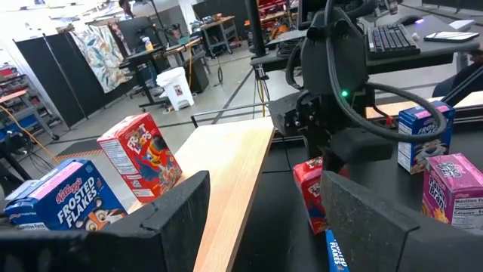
> Imagine wiping the image blank with a sideways stroke beginning at the left border. Does the red box @ [133, 144] vanish ahead of the centre point?
Yes
> Hit the pink Raisin Bran box @ [453, 177] sideways toward the nearest side edge of the frame. Which way is that, left or right?
Right
